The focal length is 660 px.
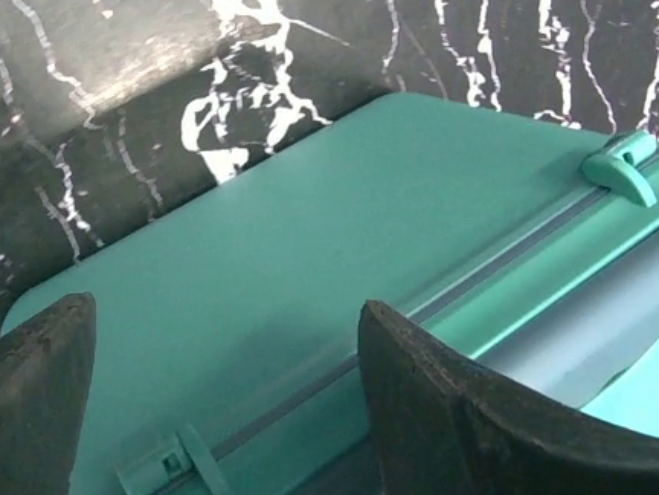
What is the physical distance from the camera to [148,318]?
0.188 m

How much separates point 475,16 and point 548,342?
202 mm

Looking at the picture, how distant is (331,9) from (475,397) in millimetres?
211

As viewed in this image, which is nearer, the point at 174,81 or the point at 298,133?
the point at 174,81

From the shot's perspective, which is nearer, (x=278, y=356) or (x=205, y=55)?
(x=278, y=356)

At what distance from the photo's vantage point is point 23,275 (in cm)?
23.1

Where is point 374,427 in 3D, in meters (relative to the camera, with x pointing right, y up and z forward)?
(0.008, -0.035, 0.132)

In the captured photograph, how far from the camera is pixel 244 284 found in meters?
0.191

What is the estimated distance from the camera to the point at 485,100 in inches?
13.16

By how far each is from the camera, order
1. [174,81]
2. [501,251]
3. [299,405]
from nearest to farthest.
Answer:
[299,405], [501,251], [174,81]

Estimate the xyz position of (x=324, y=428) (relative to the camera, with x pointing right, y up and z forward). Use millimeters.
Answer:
(-2, -38, 143)

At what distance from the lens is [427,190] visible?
0.210 m

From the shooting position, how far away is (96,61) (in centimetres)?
22.0

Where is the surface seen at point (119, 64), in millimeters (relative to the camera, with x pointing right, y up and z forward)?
(-74, 65, 225)

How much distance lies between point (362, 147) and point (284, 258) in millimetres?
70

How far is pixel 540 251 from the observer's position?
17.2 centimetres

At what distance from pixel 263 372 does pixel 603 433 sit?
92 millimetres

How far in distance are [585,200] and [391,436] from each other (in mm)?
97

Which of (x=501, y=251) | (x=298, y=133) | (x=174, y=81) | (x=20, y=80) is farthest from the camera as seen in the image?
(x=298, y=133)

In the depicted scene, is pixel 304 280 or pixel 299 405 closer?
pixel 299 405

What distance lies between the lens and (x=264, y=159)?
26.9cm

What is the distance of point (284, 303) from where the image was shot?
179mm

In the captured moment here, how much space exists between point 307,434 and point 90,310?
5.4cm
